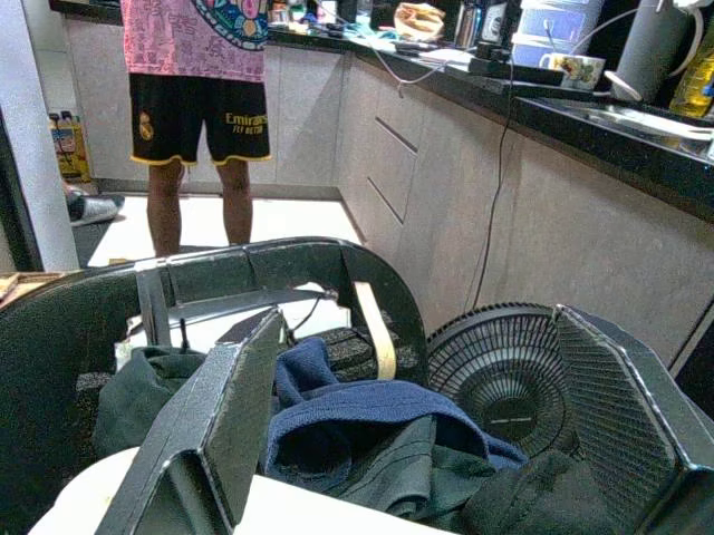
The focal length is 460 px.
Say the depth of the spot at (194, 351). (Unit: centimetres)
30.9 centimetres, roughly.

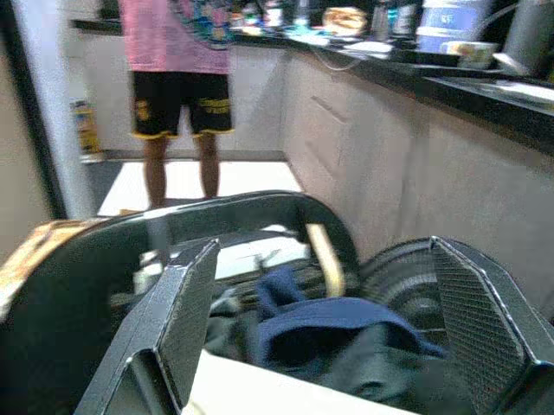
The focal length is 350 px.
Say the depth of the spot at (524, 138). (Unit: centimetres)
59.9 centimetres, roughly.

